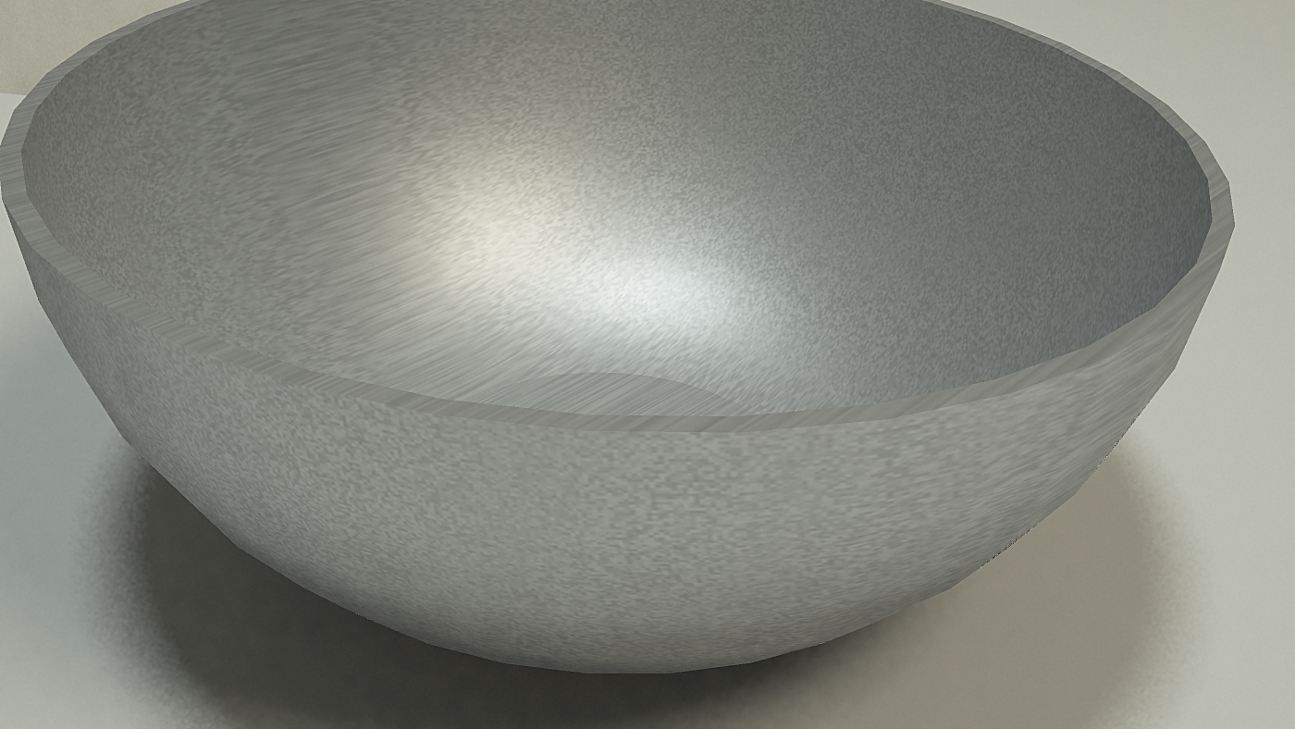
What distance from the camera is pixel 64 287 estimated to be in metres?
0.168

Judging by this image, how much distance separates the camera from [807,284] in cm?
29.4

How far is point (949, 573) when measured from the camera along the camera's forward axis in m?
0.182

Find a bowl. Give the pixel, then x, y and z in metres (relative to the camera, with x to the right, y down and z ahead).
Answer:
[613, 289], at (-0.007, -0.016, 0.302)

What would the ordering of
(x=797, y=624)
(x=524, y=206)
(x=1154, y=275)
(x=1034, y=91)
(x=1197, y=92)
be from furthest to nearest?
(x=1197, y=92)
(x=524, y=206)
(x=1034, y=91)
(x=1154, y=275)
(x=797, y=624)

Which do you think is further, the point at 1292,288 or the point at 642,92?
the point at 1292,288

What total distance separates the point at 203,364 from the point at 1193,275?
0.122 m

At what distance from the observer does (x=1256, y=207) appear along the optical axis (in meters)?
0.388

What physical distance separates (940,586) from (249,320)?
137mm

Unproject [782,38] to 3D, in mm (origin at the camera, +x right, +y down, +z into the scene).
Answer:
(28, -69, 297)

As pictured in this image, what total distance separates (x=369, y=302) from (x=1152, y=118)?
0.150m

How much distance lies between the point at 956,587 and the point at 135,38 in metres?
0.169

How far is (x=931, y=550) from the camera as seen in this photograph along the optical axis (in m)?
0.170

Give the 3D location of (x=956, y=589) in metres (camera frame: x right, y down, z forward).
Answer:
(0.053, 0.039, 0.242)

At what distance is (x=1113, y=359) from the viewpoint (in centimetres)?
16.3

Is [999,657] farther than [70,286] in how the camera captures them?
Yes

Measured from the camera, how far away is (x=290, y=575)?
0.607 feet

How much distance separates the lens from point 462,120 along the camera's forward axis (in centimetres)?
29.9
